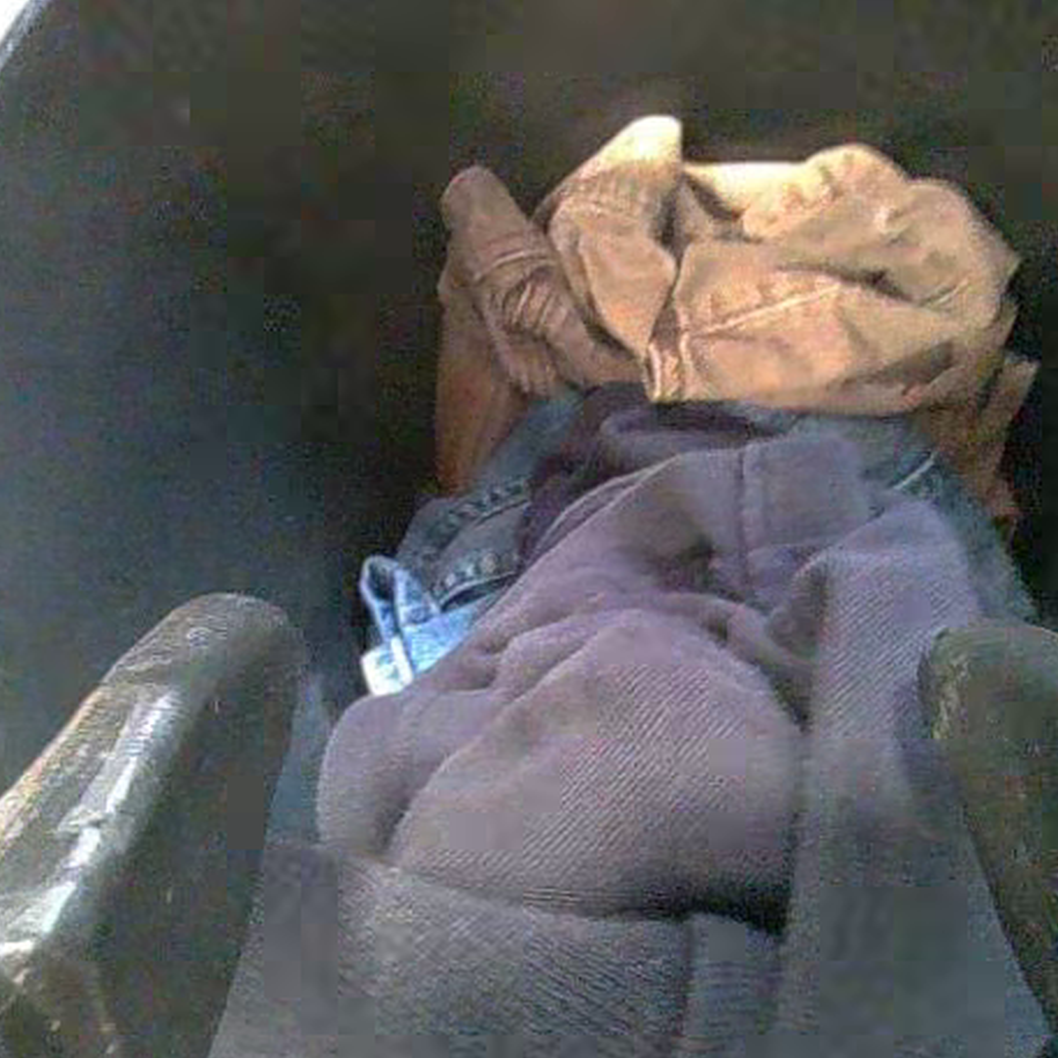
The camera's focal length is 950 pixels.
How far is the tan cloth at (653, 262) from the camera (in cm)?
31.0
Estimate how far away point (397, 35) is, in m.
0.254
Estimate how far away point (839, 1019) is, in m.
0.097
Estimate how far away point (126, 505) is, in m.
0.250
